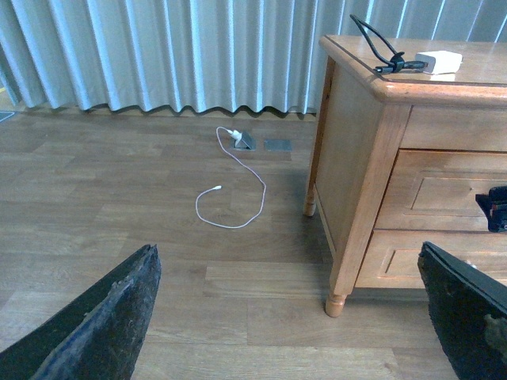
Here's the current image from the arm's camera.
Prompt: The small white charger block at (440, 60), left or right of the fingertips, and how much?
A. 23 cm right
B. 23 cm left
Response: A.

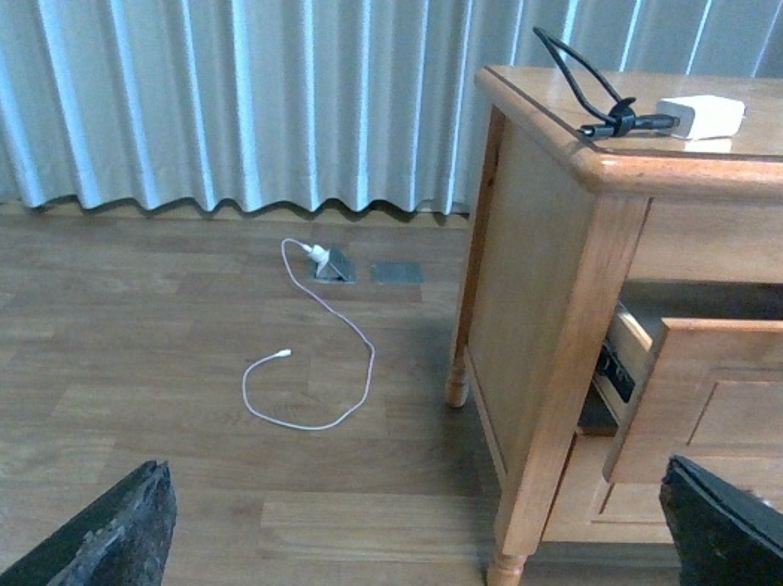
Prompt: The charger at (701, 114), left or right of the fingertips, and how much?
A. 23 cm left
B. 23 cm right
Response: B.

